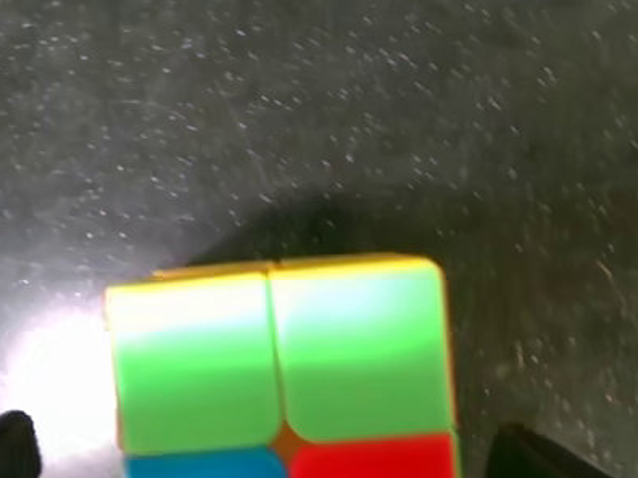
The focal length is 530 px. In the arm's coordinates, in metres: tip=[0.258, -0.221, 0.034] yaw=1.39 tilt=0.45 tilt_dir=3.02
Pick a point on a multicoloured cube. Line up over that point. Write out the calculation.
Multicoloured cube: pixel (282, 356)
Spot straight below the gripper: (264, 427)
Gap right in the image ≈ 0.003 m
Gap up in the image ≈ 0.019 m
Image right, in the arm's axes = (cos(yaw), sin(yaw)) = (cos(1.39), sin(1.39)) = (0.180, 0.984)
Image up, in the arm's axes = (-sin(yaw), cos(yaw)) = (-0.984, 0.180)
Move = gap right × image right + gap up × image up = 0.003 × (0.180, 0.984) + 0.019 × (-0.984, 0.180) = (-0.018, 0.006) m
Goal = tip + move = (0.258, -0.221) + (-0.018, 0.006) = (0.240, -0.215) m
Length of the move = √((-0.018)² + 0.006²) = 0.019 m
Lined up to begin with (within 0.02 m)? 0.019 < 0.02, so yes
